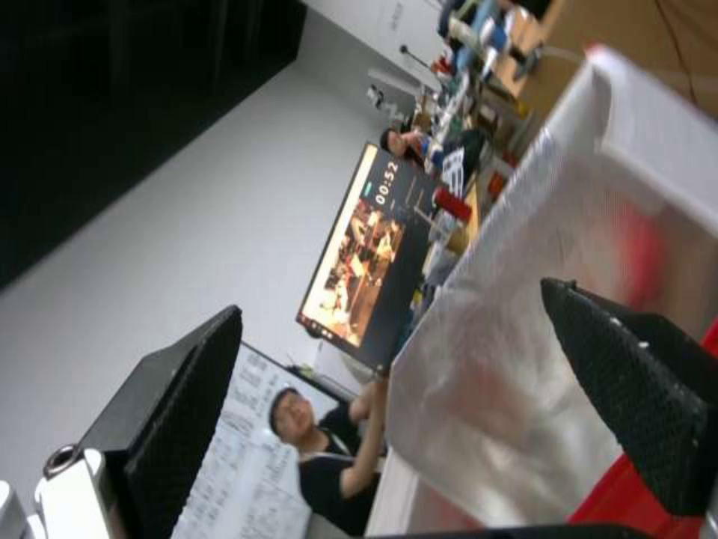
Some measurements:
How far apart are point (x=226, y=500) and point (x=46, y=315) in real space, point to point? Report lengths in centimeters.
141.0 cm
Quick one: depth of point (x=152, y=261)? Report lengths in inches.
107.3 in
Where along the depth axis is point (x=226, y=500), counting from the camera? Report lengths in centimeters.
212.5 cm
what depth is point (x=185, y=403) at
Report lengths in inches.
3.3 in
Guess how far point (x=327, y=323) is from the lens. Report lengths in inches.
51.5 in
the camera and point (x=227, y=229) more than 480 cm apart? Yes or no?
no
